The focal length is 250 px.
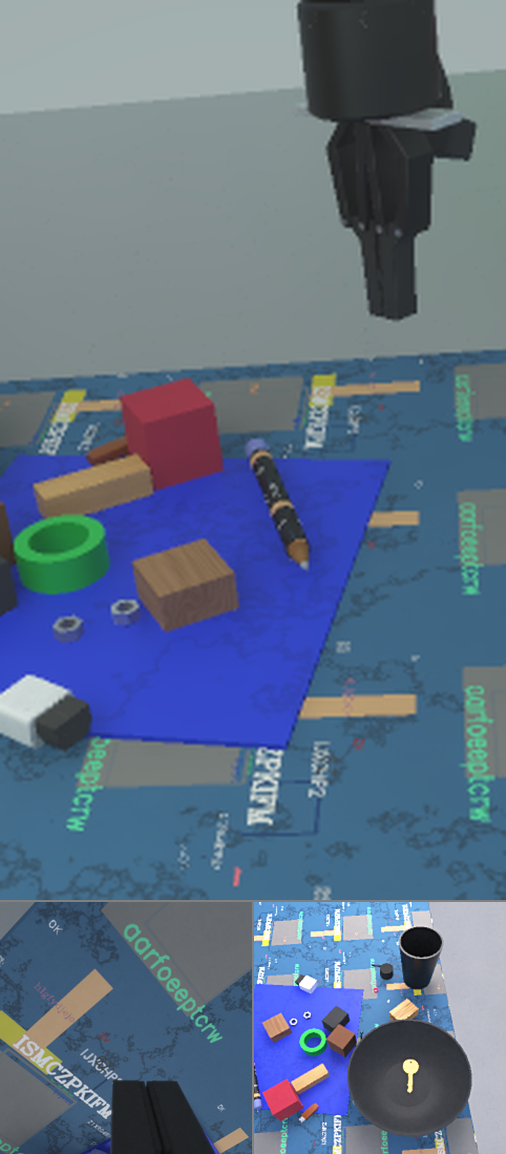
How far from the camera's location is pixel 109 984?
0.448 feet

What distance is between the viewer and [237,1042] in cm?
16.4

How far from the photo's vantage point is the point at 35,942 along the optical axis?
122 mm

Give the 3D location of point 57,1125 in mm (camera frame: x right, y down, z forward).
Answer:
(-49, 69, 175)

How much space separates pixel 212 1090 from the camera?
0.587ft

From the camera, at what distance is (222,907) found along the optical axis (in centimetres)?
12.8

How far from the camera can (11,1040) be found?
142 millimetres

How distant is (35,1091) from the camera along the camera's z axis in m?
0.160

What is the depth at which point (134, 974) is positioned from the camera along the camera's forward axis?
0.136 metres

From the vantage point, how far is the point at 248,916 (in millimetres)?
131
